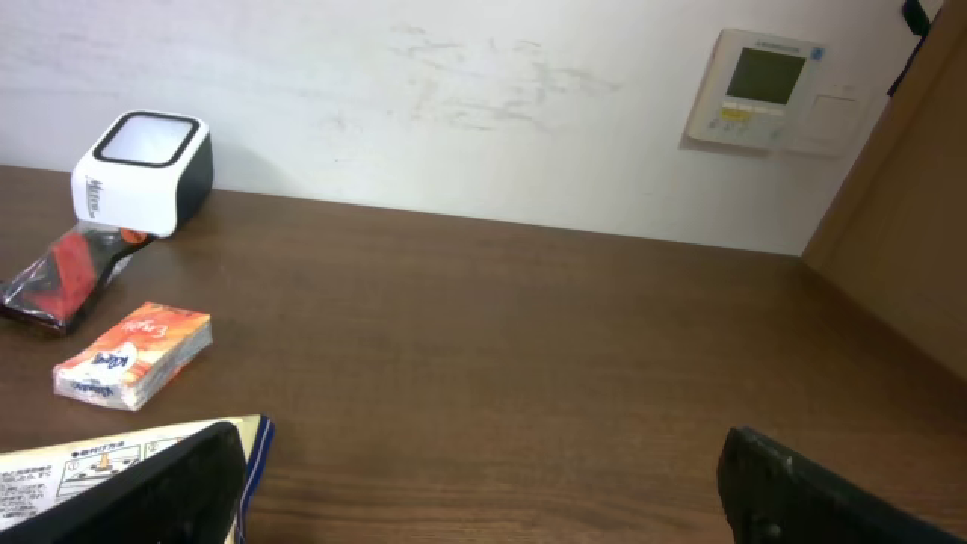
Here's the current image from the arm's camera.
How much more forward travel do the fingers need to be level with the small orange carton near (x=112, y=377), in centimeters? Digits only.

15.7

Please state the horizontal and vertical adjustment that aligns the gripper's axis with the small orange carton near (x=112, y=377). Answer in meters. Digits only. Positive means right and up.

-0.214, -0.102

